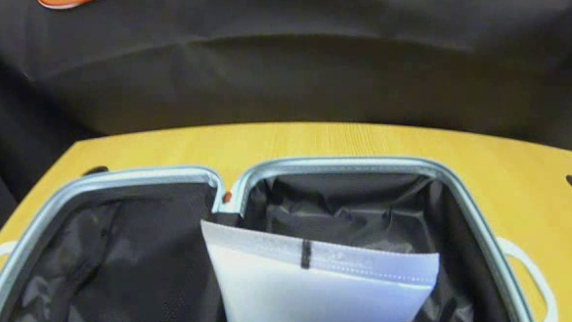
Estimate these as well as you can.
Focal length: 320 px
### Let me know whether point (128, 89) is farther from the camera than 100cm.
nope

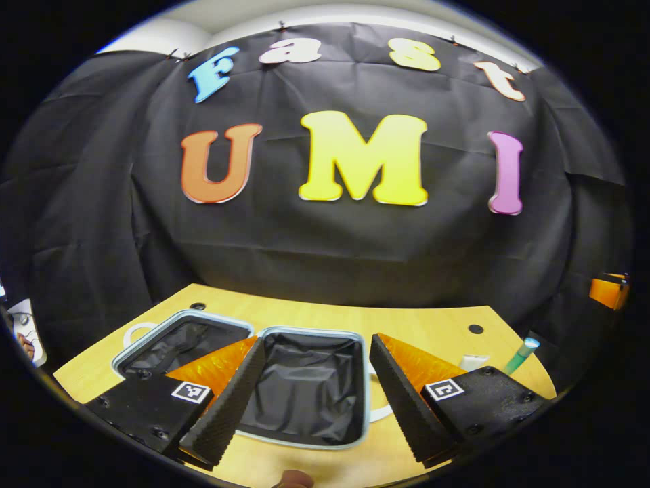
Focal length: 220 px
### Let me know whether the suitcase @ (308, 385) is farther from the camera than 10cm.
yep

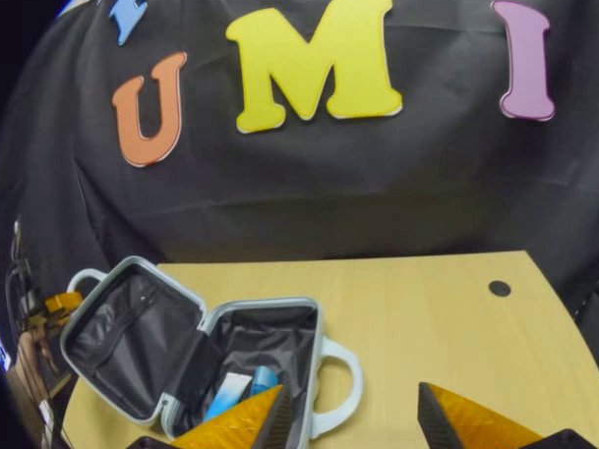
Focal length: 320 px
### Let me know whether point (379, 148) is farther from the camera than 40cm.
yep

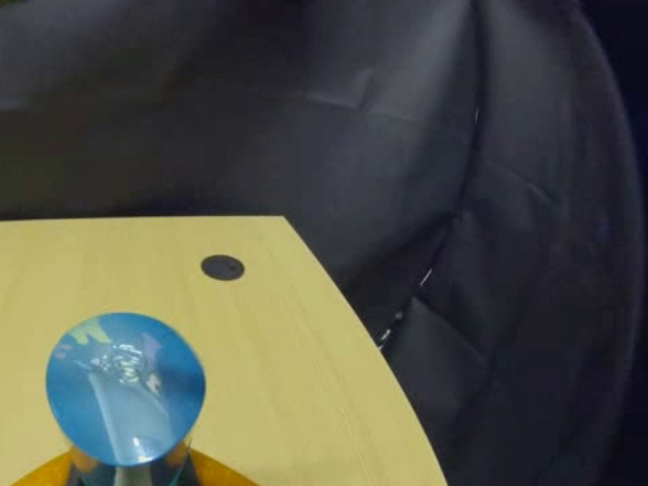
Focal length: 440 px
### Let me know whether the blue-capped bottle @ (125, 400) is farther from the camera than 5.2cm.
yep

